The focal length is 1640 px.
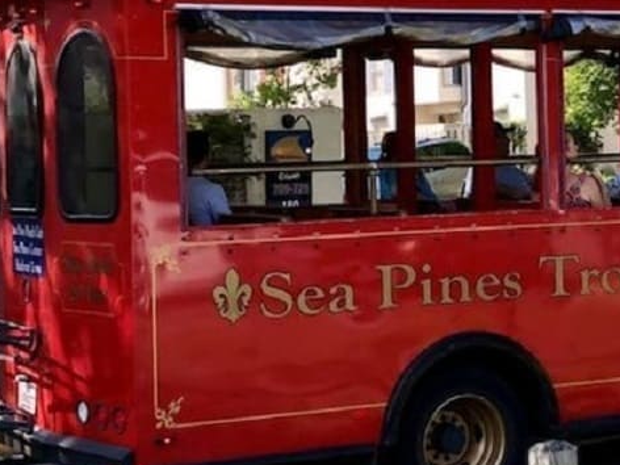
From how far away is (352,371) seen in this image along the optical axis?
331 inches

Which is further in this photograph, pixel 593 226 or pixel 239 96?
pixel 239 96

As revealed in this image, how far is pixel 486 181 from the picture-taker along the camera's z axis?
9.78 meters

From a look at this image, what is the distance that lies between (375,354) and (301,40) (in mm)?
1646

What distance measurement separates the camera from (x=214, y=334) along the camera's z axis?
8.04 meters

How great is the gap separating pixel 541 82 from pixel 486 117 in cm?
105

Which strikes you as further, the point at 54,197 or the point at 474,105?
the point at 474,105

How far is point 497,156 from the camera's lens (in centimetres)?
1012

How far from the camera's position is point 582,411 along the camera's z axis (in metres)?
9.04

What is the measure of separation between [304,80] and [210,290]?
43.3ft

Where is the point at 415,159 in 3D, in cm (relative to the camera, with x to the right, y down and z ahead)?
(64, -44, 993)

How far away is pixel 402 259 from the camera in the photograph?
28.0 feet

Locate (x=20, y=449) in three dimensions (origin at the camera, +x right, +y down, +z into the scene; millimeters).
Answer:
(-1474, 1112, 8667)

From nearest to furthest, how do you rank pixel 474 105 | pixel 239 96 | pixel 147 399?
pixel 147 399 < pixel 474 105 < pixel 239 96

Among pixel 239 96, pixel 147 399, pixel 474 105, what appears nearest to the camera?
pixel 147 399

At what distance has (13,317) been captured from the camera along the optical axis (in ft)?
29.4

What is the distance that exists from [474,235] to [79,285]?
2.07m

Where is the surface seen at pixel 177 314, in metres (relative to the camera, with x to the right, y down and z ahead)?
(-0.62, 0.39, 7.96)

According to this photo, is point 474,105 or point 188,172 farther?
point 474,105

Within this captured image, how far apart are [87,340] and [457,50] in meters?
3.00

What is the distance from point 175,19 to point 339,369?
1.93 m

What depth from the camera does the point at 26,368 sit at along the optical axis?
8.75 metres

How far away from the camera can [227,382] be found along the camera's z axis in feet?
26.5
